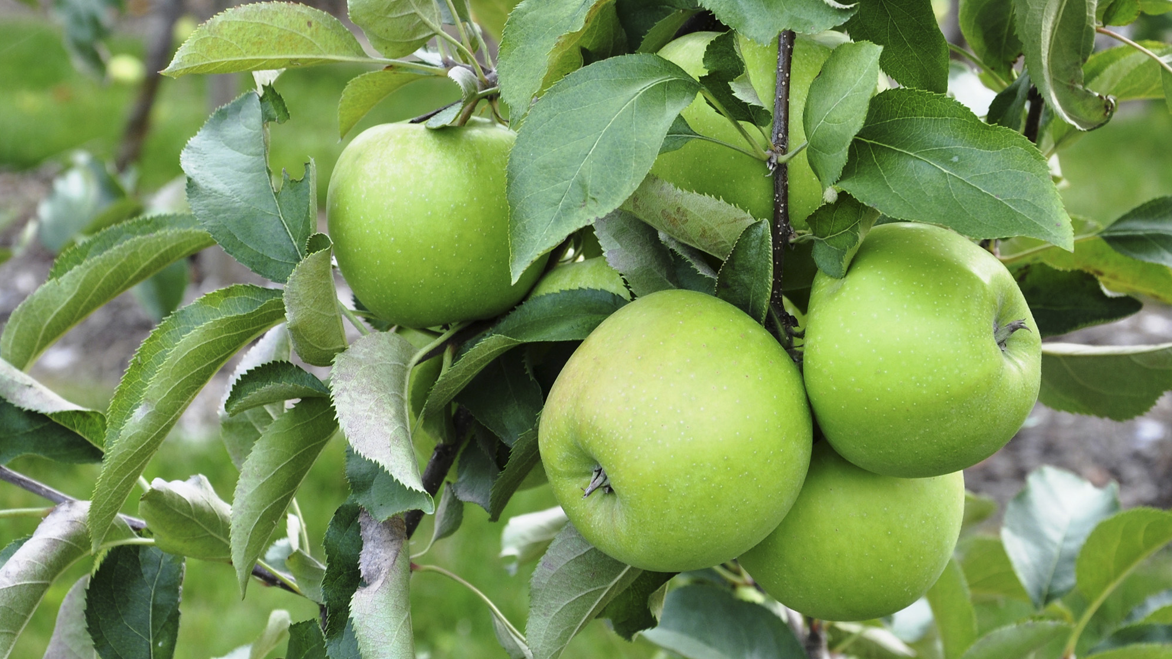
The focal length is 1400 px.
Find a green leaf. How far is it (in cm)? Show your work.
Pixel: (173, 384)
Edges: (88, 519), (246, 284)
Size in pixels = √((246 - 88)² + (519 - 284)²) = 283 px
Physical size ≈ 8.1 cm
Depth = focal length × physical size / size in pixels = 1400 × 8.1 / 283 = 40.1 cm
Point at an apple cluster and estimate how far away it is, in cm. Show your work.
Pixel: (715, 375)
Edges: (328, 202), (963, 479)
Size in pixels = √((963 - 328)² + (479 - 202)²) = 693 px
Physical size ≈ 18.9 cm
Depth = focal length × physical size / size in pixels = 1400 × 18.9 / 693 = 38.2 cm
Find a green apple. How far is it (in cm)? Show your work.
Pixel: (675, 434)
Edges: (638, 567), (715, 299)
Size in pixels = √((715 - 638)² + (567 - 299)²) = 279 px
Physical size ≈ 7.4 cm
Depth = focal length × physical size / size in pixels = 1400 × 7.4 / 279 = 37.1 cm
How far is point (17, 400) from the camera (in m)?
0.497
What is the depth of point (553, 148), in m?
0.361
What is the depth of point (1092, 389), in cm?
51.0
